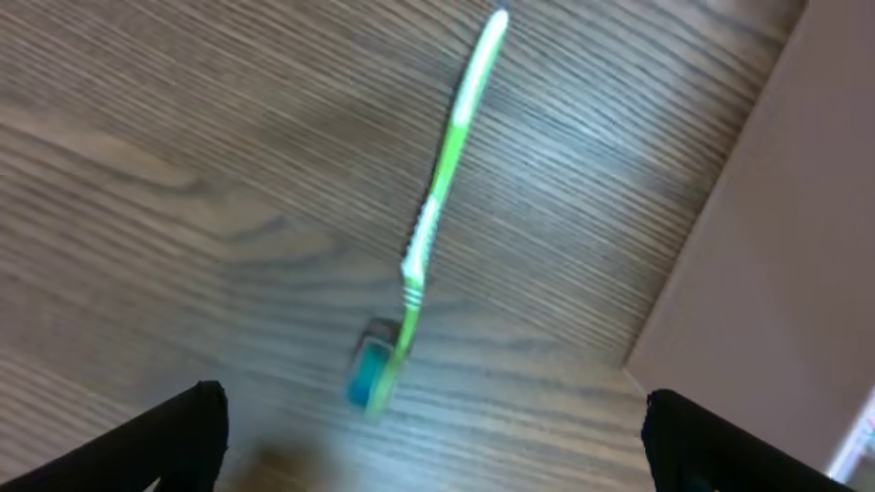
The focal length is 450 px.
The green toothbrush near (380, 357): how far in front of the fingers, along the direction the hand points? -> 0.096 m from the fingertips.
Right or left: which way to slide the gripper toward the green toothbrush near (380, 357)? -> For the green toothbrush near (380, 357), it's left.
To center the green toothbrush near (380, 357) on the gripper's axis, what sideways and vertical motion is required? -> Move the gripper 0.027 m left and 0.068 m down.
